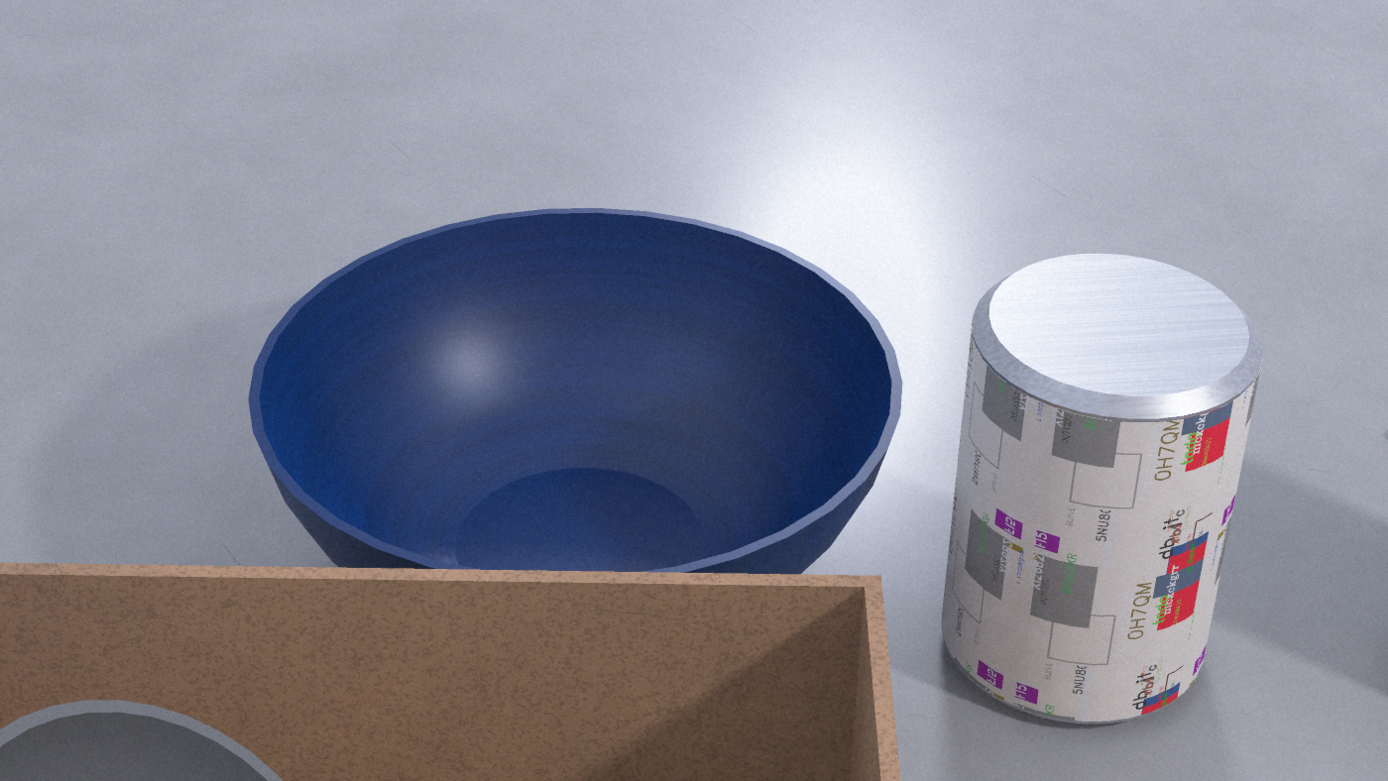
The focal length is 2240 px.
Tell me the depth offset from the spot at pixel 1218,467 to the spot at pixel 87,406. [centimetres] 15.8 cm
Need to know if the bowl located at 577,399 is further from the camera than the can located at 1096,484. Yes
I'm wondering how far the bowl located at 577,399 is from the can located at 1096,484. [centimetres] 20.3 cm
camera to the spot at pixel 300,618 distance pls
[centimetres] 54.7 cm
At what distance from the camera does the spot at pixel 809,2 appear? [centimetres] 97.5 cm
Tell me the depth offset from the spot at pixel 149,469 to the spot at pixel 704,76. [centimetres] 22.0 cm
Tell me how far into the scene the spot at pixel 395,401 sits, measured from the camera. [centimetres] 68.3 cm
